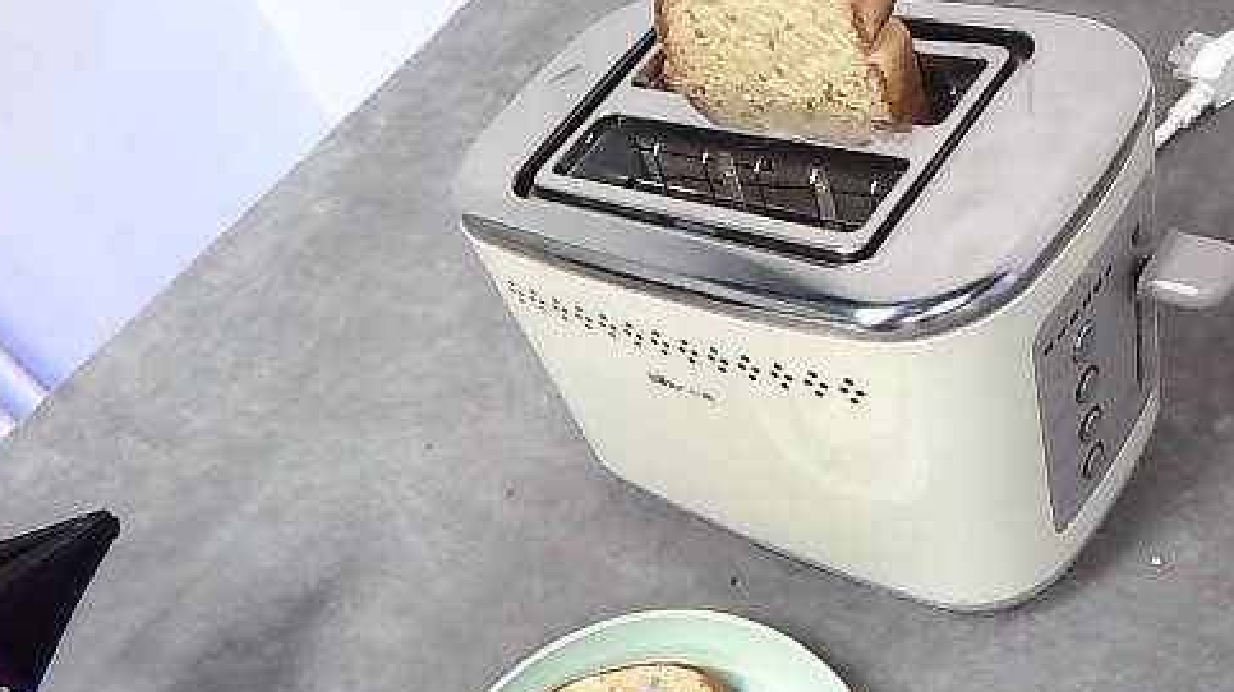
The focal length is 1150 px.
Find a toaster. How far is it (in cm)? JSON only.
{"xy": [872, 353], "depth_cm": 35.4}
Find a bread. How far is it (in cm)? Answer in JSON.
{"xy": [775, 24], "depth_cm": 41.3}
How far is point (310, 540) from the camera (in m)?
0.644
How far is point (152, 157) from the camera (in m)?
1.461
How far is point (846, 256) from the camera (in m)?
0.360
